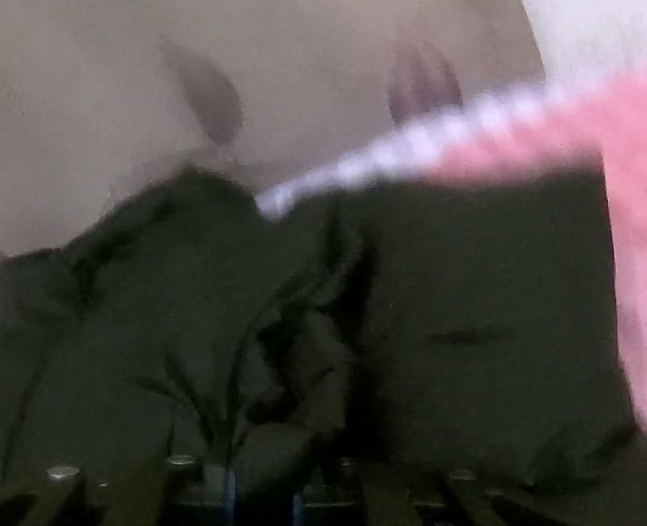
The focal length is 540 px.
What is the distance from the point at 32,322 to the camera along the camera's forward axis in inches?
12.89

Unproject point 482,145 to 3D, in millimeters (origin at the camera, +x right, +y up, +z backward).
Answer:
(101, 75, -324)

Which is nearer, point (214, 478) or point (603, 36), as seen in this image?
point (214, 478)

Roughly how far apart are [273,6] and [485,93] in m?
0.16

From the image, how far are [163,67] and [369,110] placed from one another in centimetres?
15.0

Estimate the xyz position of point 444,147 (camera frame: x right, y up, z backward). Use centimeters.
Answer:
(8.0, 7.6, -34.0)

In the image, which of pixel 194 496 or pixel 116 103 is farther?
pixel 116 103

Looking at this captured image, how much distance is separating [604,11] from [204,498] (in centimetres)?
41.0

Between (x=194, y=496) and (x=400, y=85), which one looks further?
(x=400, y=85)

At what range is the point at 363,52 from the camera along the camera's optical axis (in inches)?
13.52

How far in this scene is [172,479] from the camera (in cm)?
8.6

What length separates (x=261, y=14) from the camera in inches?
12.62

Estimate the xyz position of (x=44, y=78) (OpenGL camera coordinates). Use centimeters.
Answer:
(-20.9, 14.6, -35.3)

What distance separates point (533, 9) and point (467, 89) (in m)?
0.08

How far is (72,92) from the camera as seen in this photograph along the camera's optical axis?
36.3 cm

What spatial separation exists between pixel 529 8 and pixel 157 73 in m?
0.27

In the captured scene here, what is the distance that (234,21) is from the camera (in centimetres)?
32.2

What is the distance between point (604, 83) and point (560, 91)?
3.5cm

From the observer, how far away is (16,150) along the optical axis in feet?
1.24

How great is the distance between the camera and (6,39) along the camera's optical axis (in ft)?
1.08

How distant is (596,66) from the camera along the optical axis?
35.2 centimetres
